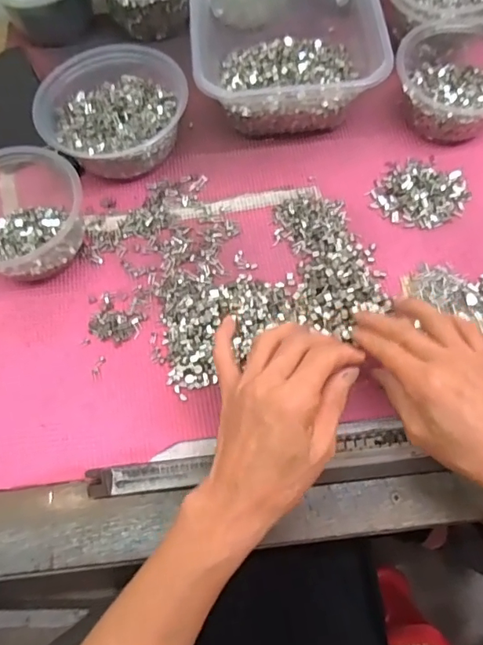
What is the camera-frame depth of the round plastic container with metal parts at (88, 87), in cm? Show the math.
Edge pixels: (32, 110), (185, 110)
Physical size across the line of sight ≈ 14.4 cm
Size in pixels = 185 − 32 = 153 px
Focal length ≈ 500 px
Distance = focal length × physical size ÷ size in pixels = 500 × 14.4 ÷ 153 = 47.1 cm
